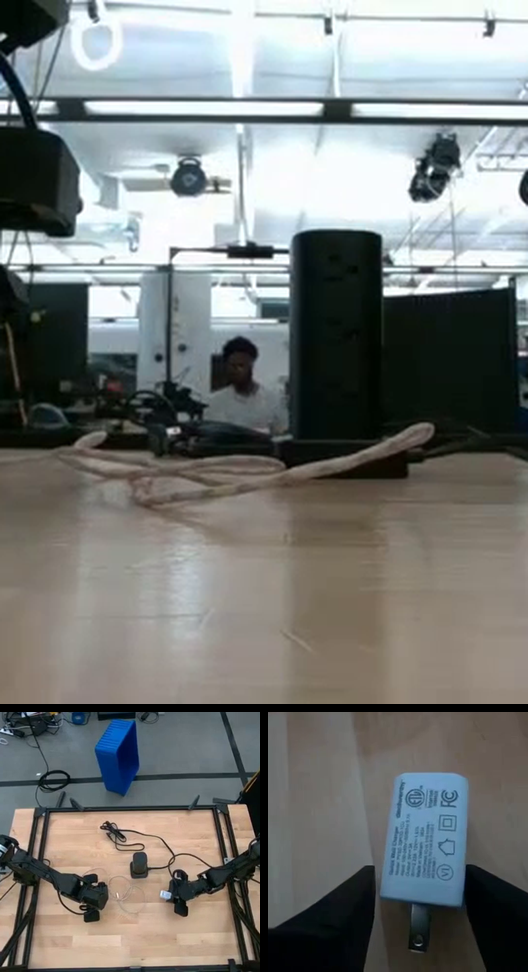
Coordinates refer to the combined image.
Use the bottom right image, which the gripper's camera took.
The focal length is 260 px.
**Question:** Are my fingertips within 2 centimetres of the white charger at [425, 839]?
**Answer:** No

